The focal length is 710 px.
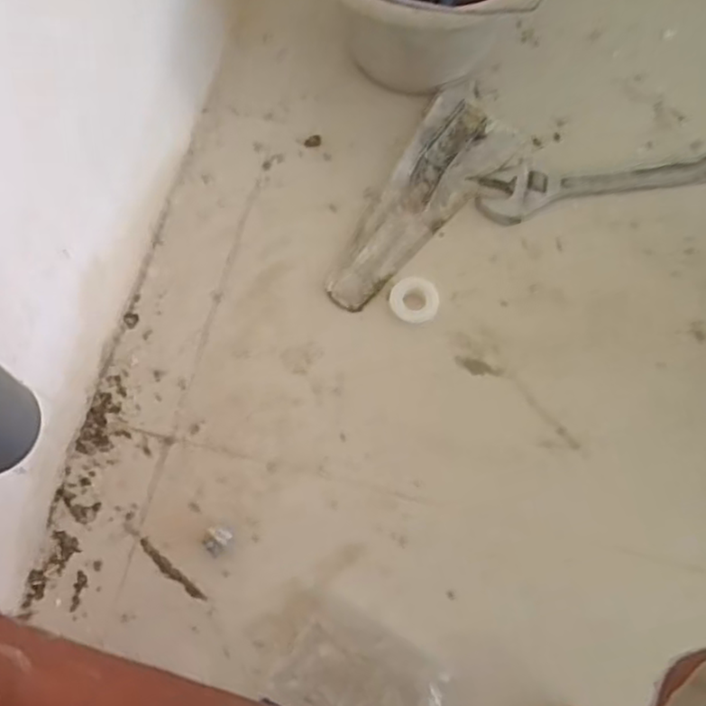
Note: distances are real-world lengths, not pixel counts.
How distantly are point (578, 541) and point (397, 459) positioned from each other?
0.196 m

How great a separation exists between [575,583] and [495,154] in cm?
46.3

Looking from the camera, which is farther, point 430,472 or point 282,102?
point 282,102

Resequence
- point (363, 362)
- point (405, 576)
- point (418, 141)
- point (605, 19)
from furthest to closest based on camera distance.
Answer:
point (605, 19) > point (418, 141) > point (363, 362) > point (405, 576)

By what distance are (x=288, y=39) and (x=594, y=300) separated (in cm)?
47.7

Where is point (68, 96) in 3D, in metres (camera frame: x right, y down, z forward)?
(-0.219, -0.197, 0.556)

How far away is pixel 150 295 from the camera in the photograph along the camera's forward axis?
29.71 inches

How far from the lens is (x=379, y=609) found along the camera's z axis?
644mm

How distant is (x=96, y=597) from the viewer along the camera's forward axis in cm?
64.1

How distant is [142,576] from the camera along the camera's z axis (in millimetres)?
649

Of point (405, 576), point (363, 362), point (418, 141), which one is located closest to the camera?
point (405, 576)

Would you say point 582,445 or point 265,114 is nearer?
point 582,445

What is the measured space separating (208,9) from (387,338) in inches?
16.73

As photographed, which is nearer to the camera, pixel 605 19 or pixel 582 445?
pixel 582 445

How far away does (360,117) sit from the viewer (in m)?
0.841

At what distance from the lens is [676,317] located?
74.3 cm

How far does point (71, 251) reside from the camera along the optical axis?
614mm

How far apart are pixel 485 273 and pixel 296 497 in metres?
0.313

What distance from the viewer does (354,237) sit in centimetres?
77.8

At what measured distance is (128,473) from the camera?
2.259 ft

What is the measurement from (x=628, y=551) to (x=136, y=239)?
58.5 cm

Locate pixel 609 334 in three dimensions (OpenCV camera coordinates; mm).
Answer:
(265, -18, 743)

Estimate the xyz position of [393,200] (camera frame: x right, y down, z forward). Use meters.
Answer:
(0.044, -0.164, 0.784)
